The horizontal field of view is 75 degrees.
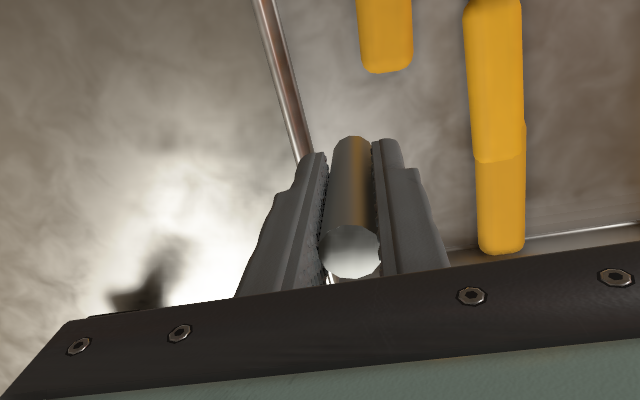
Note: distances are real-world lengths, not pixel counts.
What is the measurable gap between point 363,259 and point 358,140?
0.079 meters

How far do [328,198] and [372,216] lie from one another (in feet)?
0.075

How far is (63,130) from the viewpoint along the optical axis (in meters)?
0.538

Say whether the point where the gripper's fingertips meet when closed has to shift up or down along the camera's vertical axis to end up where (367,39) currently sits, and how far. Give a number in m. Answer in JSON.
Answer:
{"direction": "up", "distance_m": 0.148}

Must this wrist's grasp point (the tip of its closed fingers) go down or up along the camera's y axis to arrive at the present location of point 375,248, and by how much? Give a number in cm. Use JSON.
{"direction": "down", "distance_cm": 2.7}

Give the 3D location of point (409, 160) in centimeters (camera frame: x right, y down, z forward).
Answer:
(10.8, -4.8, 50.5)

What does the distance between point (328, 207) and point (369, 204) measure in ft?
0.046

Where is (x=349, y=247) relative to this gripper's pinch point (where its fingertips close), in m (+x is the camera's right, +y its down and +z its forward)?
(-0.005, 0.027, -0.057)

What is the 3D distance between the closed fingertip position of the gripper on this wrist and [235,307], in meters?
0.116

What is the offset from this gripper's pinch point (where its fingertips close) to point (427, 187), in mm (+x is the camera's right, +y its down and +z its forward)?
(119, -3, 335)

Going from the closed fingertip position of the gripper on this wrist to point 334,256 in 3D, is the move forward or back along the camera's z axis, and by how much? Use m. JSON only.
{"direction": "back", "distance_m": 0.056}

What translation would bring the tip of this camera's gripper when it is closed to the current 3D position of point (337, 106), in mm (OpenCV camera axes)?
(6, -95, 298)

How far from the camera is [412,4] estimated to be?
0.429 metres

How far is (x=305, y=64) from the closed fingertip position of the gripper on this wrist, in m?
0.314

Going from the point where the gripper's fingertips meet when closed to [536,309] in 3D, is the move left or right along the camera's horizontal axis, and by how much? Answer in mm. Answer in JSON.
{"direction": "right", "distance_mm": 17}

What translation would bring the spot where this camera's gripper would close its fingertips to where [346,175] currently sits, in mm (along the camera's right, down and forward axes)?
(-5, 4, -28)

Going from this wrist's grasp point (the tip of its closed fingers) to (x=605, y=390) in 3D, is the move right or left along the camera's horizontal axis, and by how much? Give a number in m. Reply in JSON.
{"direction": "right", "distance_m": 0.017}

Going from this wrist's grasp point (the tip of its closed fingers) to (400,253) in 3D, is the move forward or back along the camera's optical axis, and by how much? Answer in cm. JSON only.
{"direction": "back", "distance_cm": 8.6}

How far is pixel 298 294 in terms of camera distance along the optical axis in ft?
0.252

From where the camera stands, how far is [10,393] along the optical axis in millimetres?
71
